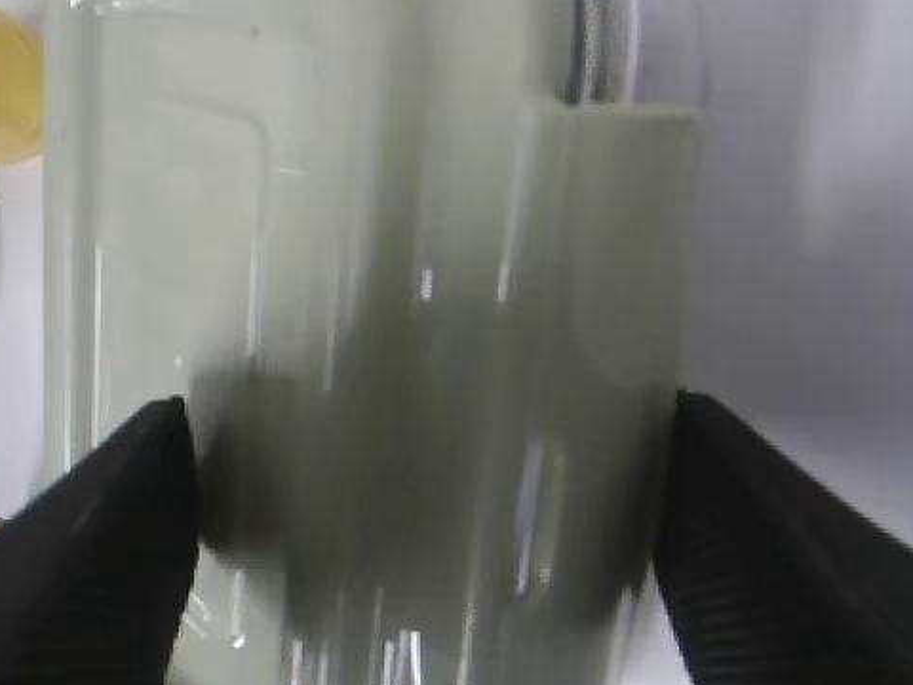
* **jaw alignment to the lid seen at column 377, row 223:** Left by 1 centimetre / up by 4 centimetres.
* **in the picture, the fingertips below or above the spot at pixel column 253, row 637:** Above.
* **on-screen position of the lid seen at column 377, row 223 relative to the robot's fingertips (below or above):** Above.
